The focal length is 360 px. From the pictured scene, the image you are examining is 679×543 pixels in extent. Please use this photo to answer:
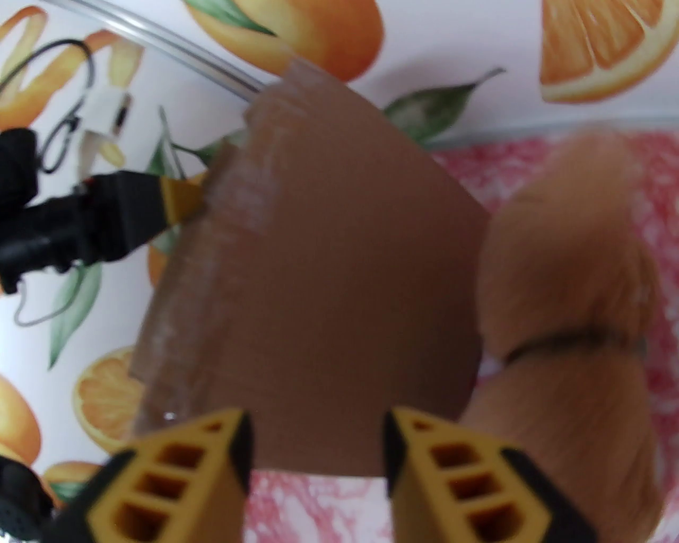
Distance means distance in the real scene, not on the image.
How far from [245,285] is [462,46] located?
29.7 cm

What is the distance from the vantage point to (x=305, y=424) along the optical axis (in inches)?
7.30

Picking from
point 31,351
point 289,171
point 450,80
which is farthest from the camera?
point 31,351

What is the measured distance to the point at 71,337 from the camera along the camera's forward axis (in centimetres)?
44.2

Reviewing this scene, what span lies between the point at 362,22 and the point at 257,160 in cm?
24.5

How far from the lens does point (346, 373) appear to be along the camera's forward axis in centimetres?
19.8

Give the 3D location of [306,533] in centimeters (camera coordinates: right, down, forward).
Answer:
(-1.3, 31.6, 29.9)

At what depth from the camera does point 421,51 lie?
1.016 feet

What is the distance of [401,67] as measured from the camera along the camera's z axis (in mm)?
350

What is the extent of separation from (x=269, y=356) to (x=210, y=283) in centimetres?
4.8

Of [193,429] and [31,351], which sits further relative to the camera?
[31,351]

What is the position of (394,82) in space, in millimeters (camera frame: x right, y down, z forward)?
(93, -209, 384)

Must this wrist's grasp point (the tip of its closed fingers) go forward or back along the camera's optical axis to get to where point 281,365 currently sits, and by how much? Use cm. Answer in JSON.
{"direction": "forward", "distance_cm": 9.0}

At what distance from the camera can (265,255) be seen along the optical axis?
176mm

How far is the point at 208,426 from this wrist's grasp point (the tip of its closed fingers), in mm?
33

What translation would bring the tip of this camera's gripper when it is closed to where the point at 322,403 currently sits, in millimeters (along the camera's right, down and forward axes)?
(1, 37, 101)

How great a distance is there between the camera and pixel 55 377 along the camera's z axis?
42.7cm

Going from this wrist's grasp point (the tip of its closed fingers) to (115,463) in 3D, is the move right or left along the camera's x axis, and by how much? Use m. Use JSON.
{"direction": "left", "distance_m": 0.045}

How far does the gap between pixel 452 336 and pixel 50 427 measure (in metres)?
0.65

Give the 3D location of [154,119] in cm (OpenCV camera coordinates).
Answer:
(-25.5, -21.1, 47.4)

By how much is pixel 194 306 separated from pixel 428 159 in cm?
18.1

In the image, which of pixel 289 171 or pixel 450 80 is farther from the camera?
pixel 450 80

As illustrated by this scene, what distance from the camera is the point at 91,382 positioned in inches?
18.08

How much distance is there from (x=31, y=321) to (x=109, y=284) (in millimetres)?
163

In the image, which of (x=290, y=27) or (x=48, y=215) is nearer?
(x=48, y=215)

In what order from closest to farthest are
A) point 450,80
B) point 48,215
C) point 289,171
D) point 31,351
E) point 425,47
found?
point 289,171 < point 48,215 < point 425,47 < point 450,80 < point 31,351

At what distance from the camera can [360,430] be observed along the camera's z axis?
0.667 ft
